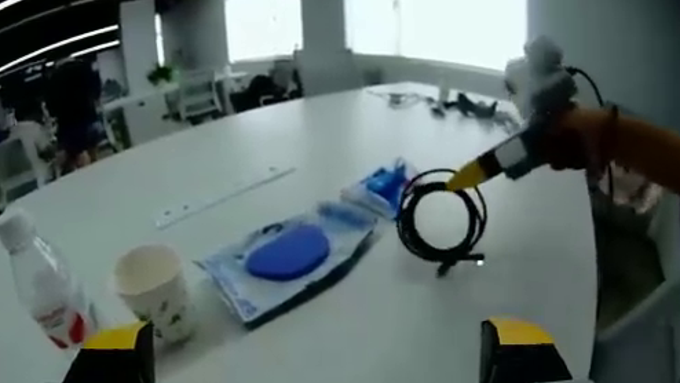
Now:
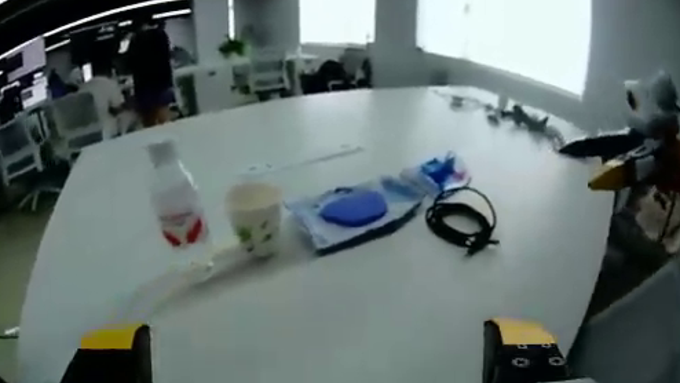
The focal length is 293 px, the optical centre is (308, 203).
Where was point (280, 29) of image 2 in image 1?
[208, 50]
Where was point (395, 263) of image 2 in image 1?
[350, 324]
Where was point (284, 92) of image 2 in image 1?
[216, 114]
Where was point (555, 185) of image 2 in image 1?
hidden
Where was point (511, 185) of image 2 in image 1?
hidden
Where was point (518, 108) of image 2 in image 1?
[462, 96]
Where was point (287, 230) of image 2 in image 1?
[203, 301]
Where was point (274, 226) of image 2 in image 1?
[179, 305]
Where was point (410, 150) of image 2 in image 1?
[351, 162]
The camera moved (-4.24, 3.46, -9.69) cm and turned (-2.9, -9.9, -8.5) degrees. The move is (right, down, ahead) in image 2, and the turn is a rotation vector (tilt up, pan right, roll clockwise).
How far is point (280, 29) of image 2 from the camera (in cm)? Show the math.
In image 1: (208, 50)
Lens distortion: too large to triangulate
Estimated depth ~ 447.1 cm
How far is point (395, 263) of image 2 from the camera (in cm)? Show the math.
In image 1: (350, 324)
Lens distortion: too large to triangulate
Estimated depth ~ 35.7 cm
